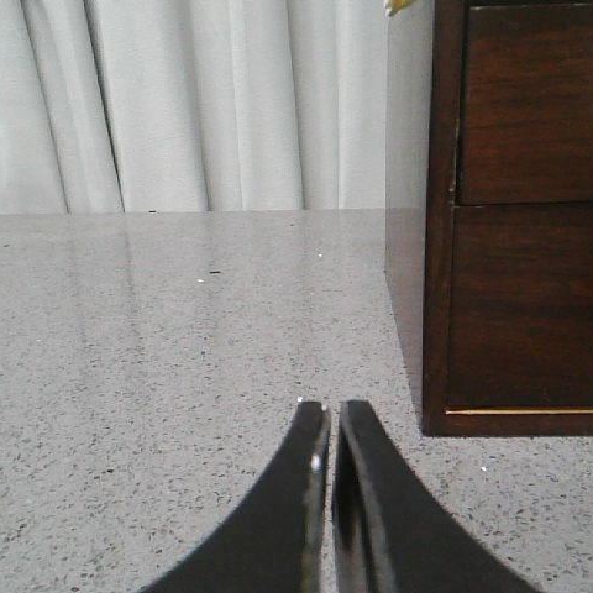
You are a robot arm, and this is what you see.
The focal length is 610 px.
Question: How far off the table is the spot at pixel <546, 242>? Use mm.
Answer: 103 mm

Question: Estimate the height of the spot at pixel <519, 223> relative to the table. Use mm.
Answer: 111 mm

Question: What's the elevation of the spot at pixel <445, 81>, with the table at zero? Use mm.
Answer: 172 mm

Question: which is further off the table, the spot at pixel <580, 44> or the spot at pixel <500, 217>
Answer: The spot at pixel <580, 44>

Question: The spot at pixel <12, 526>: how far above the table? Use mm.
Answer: 0 mm

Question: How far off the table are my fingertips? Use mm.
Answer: 112 mm

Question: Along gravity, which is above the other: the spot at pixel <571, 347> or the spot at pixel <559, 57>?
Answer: The spot at pixel <559, 57>

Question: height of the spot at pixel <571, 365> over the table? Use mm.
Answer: 42 mm

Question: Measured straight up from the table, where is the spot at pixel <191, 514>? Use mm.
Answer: 0 mm

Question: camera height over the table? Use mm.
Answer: 181 mm

